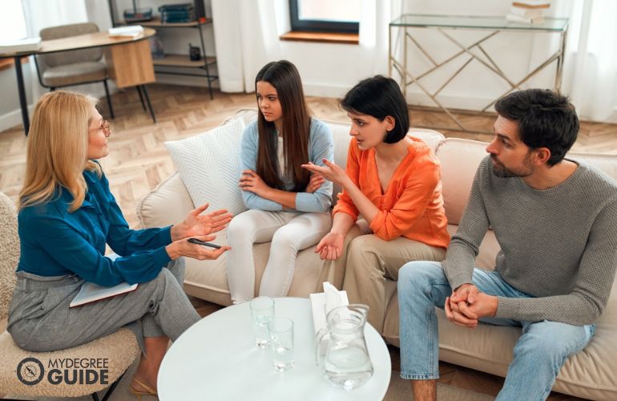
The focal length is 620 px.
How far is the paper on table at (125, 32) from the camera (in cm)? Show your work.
Endpoints: (108, 32), (143, 30)
Real size ≈ 25.8 cm
Size in pixels = √((143 − 108)² + (32 − 30)²) = 35 px
Distance from the camera = focal length × real size ÷ size in pixels = 620 × 25.8 ÷ 35 = 457.0 cm
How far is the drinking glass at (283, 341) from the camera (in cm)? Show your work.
Endpoints: (281, 317), (282, 372)
Real size ≈ 14.3 cm
Size in pixels = √((282 − 281)² + (372 − 317)²) = 55 px
Distance from the camera = focal length × real size ÷ size in pixels = 620 × 14.3 ÷ 55 = 161.2 cm
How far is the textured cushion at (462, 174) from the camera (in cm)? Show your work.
Endpoints: (482, 142), (449, 223)
Real size ≈ 33.7 cm
Size in pixels = √((482 − 449)² + (223 − 142)²) = 87 px
Distance from the camera = focal length × real size ÷ size in pixels = 620 × 33.7 ÷ 87 = 240.2 cm
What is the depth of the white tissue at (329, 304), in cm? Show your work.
Endpoints: (346, 292), (313, 326)
Real size ≈ 13.6 cm
Size in pixels = √((346 − 313)² + (326 − 292)²) = 47 px
Distance from the camera = focal length × real size ÷ size in pixels = 620 × 13.6 ÷ 47 = 179.4 cm
